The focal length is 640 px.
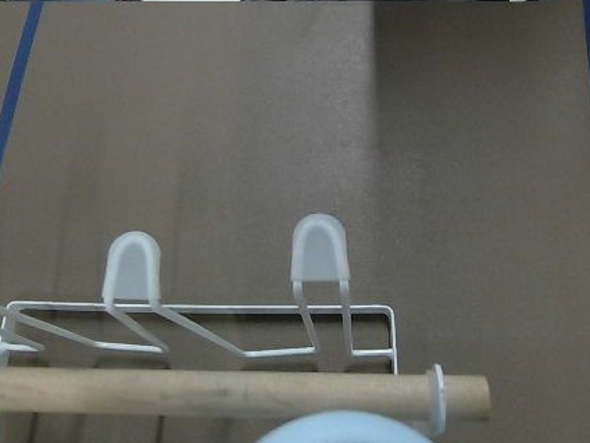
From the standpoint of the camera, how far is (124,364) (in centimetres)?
37.3

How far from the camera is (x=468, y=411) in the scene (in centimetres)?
19.0

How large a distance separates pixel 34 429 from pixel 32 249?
0.360 ft

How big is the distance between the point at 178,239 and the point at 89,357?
87 mm

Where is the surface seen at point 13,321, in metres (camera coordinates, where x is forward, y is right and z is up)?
(0.383, -0.169, -0.060)

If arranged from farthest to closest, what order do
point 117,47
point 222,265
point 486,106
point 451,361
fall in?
point 117,47 → point 486,106 → point 222,265 → point 451,361

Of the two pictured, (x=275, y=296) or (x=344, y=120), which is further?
(x=344, y=120)

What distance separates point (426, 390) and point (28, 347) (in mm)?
267

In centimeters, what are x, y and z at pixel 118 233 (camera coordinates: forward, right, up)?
(40.4, -11.1, -0.8)

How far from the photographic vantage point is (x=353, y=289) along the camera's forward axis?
385mm

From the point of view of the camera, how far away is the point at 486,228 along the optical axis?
1.296ft

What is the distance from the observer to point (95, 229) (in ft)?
1.33

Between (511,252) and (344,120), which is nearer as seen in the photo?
(511,252)

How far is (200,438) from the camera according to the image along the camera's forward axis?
1.169 ft

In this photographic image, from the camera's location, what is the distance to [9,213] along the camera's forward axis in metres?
0.41

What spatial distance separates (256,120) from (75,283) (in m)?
0.16

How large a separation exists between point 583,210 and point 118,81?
318mm

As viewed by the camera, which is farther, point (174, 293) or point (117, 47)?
point (117, 47)

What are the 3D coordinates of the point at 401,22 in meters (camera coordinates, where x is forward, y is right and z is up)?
(0.452, 0.076, 0.141)

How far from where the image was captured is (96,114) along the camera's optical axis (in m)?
0.44

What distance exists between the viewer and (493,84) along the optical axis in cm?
43.1

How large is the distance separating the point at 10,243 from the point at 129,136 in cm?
10.2

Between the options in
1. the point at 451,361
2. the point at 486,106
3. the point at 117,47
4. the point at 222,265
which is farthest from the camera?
the point at 117,47
